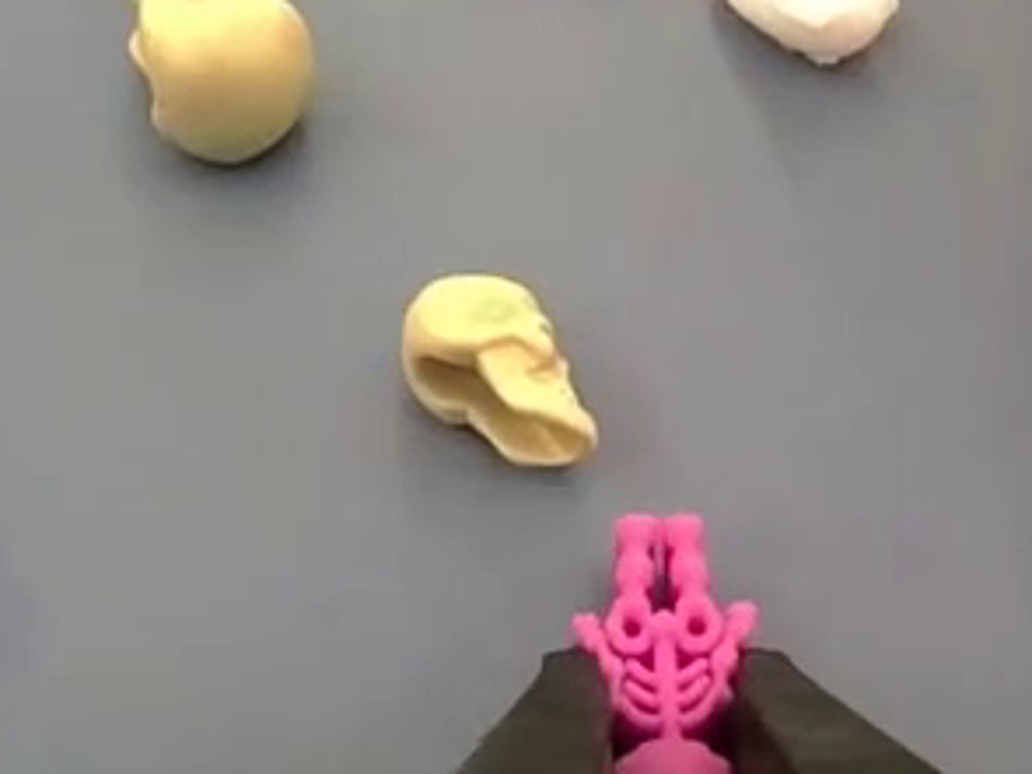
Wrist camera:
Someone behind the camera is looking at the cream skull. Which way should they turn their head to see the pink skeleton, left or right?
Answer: Right.
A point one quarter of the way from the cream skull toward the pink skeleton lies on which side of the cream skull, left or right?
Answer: Right.
